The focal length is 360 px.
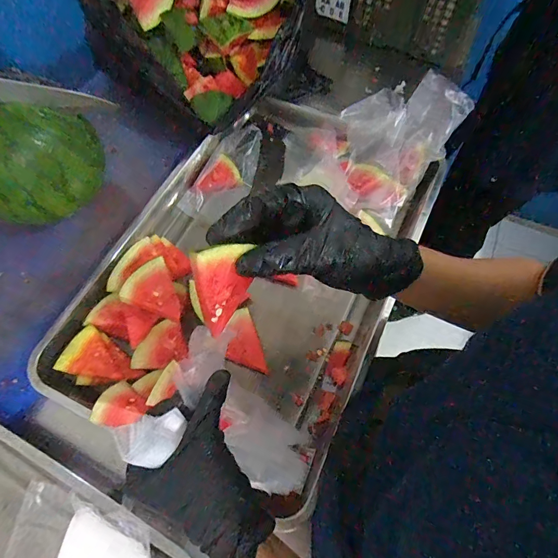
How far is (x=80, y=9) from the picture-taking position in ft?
1.834

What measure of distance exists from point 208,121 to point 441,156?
1.218 ft

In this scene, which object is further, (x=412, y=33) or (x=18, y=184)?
(x=412, y=33)

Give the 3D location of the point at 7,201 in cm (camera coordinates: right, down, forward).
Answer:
(-33.6, -9.6, 45.1)

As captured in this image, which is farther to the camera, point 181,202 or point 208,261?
point 181,202

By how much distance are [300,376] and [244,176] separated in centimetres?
34.1

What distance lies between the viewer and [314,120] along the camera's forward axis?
628 millimetres

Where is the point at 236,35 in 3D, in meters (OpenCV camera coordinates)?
(-0.067, -0.387, 0.579)

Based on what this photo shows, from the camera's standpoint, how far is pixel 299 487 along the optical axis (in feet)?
1.310

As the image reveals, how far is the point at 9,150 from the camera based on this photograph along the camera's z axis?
42.6 centimetres

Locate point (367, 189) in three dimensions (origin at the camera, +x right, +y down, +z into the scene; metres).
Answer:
(0.138, -0.140, 0.568)

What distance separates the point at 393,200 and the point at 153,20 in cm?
48.0

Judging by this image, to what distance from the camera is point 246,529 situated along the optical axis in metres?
0.270

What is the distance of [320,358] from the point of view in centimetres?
50.5

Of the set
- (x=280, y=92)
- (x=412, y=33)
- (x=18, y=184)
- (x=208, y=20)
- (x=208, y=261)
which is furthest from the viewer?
(x=412, y=33)

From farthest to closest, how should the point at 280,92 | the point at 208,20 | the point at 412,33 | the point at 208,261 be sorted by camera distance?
the point at 412,33 → the point at 280,92 → the point at 208,20 → the point at 208,261

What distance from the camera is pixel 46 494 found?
1.432ft

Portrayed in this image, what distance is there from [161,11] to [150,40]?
48 mm

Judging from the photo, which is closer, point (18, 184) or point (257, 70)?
point (18, 184)

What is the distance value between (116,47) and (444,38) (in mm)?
599

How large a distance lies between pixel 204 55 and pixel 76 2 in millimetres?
201

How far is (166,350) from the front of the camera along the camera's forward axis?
0.486 meters

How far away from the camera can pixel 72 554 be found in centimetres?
39.5
